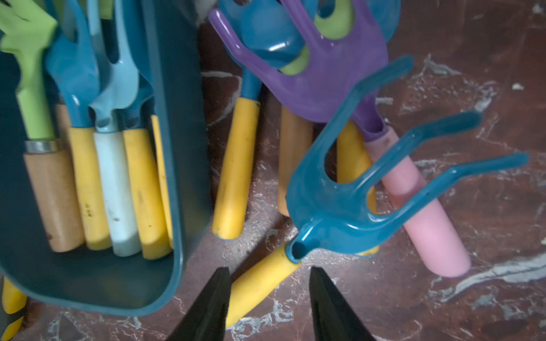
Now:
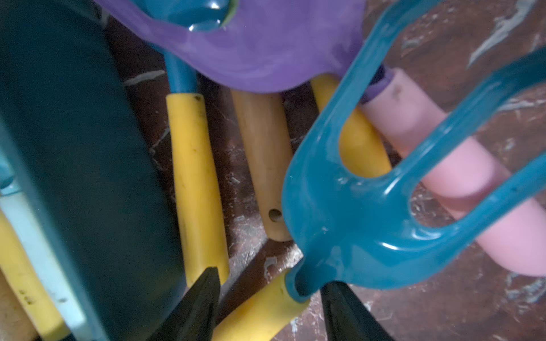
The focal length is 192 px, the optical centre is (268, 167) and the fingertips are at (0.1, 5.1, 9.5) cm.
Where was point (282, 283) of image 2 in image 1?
[283, 250]
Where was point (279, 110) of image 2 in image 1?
[310, 131]
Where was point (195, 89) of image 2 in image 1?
[257, 98]
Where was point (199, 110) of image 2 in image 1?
[256, 113]
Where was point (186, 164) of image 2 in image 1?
[239, 146]
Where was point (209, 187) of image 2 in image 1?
[247, 166]
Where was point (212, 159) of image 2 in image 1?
[254, 148]
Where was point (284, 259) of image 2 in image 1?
[283, 233]
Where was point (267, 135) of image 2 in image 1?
[299, 144]
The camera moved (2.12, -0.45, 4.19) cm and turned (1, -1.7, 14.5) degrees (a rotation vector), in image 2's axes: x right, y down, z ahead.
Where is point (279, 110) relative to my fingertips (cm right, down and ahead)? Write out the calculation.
Same point in image 1: (310, 131)
Lens distortion: small
Corrected for the turn = (310, 131) rotated by (-1, 1.7, -14.5) degrees = (306, 124)
Parallax in x = 306 - 279 = 27 px
Pixels from centre = 306 - 268 = 38 px
Depth = (focal length * move right - pixels from centre * move ahead) / parallax = (192 * 2.12 - 38 * 4.19) / 27 = (407.04 - 159.22) / 27 = 247.82 / 27 = 9.2 cm
Right of the camera: about 0.5 cm
Down from the camera: about -2.5 cm
Offset = (right, down, depth) - fingertips = (0.5, -2.5, 9.2) - (0.1, 5.1, 9.5) = (0.4, -7.6, -0.3) cm
Would closing now pinch that exact spot? no
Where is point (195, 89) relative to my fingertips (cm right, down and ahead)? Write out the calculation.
Same point in image 1: (257, 98)
Lens distortion: small
Corrected for the turn = (257, 98) rotated by (-1, 1.7, -14.5) degrees = (246, 106)
Parallax in x = 246 - 195 = 51 px
Pixels from centre = 246 - 268 = -22 px
Depth = (focal length * move right - pixels from centre * move ahead) / parallax = (192 * 2.12 - (-22) * 4.19) / 51 = (407.04 - (-92.18)) / 51 = 499.22 / 51 = 9.8 cm
Right of the camera: about -3.7 cm
Down from the camera: about -3.7 cm
Offset = (right, down, depth) - fingertips = (-3.7, -3.7, 9.8) - (0.1, 5.1, 9.5) = (-3.8, -8.8, 0.3) cm
Would closing now pinch that exact spot? no
